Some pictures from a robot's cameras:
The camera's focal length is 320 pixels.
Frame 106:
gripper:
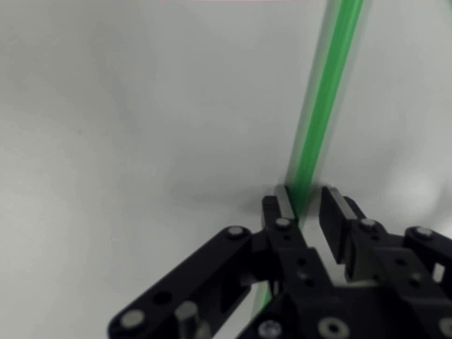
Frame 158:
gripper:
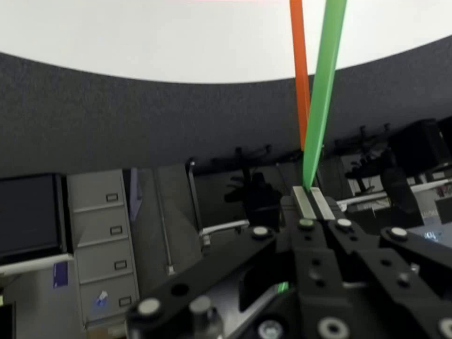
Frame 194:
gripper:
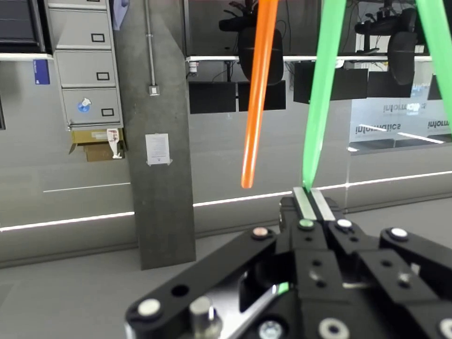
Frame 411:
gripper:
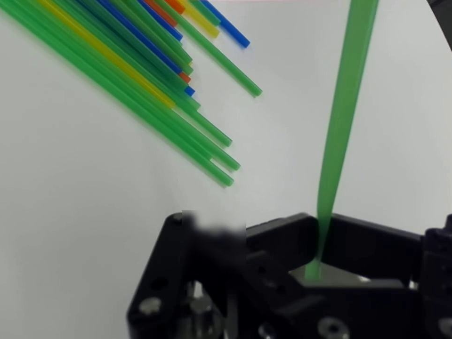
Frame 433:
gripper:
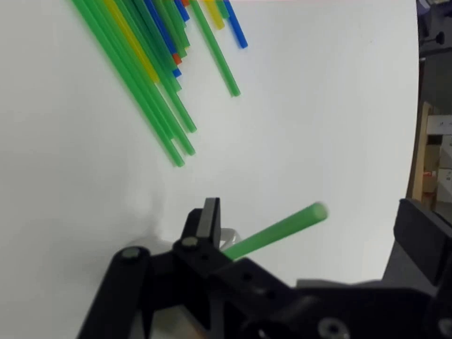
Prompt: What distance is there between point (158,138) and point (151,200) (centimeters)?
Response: 6.3

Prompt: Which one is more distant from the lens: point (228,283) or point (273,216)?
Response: point (273,216)

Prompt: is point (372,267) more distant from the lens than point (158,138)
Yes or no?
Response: Yes

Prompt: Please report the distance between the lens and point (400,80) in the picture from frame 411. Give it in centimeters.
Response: 51.6

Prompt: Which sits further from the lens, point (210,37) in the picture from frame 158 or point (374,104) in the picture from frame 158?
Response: point (374,104) in the picture from frame 158

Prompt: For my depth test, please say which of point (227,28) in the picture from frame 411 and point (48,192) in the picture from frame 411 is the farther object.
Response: point (227,28) in the picture from frame 411

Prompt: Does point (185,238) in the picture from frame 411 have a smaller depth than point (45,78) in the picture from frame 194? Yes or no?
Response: Yes

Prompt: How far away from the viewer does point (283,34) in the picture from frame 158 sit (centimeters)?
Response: 45.5

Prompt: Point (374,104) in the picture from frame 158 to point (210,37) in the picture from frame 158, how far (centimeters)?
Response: 282.4

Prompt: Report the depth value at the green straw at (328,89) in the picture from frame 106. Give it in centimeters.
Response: 13.8

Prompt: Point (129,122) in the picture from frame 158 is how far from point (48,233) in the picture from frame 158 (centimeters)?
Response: 113.3

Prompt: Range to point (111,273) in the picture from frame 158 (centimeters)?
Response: 284.6

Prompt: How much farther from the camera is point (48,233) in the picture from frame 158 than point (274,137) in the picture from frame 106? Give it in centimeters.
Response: 248.3

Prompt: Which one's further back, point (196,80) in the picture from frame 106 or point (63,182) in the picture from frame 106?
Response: point (63,182) in the picture from frame 106

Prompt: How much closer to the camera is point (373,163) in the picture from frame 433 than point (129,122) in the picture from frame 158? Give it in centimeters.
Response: 175.3

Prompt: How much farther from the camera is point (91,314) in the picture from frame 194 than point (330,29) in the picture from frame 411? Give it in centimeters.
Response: 230.6

